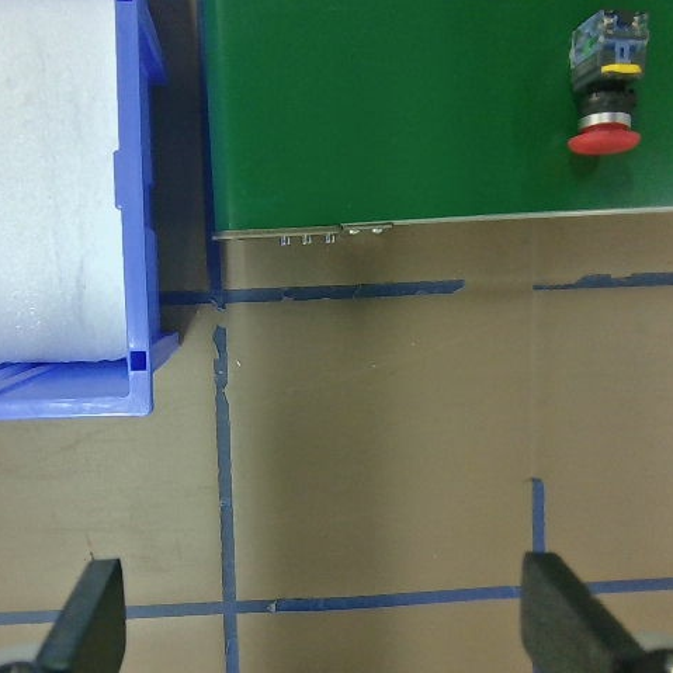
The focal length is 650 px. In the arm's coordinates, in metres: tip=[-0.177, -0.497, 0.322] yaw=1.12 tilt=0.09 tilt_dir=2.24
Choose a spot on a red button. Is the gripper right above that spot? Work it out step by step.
Red button: at (603, 85)
Spot straight below the gripper: (270, 402)
Offset right in the picture ≈ 0.195 m
Offset up in the picture ≈ 0.194 m
Picture right, in the arm's axes = (cos(yaw), sin(yaw)) = (cos(1.12), sin(1.12)) = (0.436, 0.900)
Picture up, in the arm's axes = (-sin(yaw), cos(yaw)) = (-0.900, 0.436)
Move = offset right × picture right + offset up × picture up = 0.195 × (0.436, 0.900) + 0.194 × (-0.900, 0.436) = (-0.090, 0.260) m
New position = tip + move = (-0.177, -0.497) + (-0.090, 0.260) = (-0.267, -0.237) m
Distance to move = √((-0.090)² + 0.260²) = 0.275 m
Lined up (within 0.02 m)? 0.275 ≥ 0.02, so no
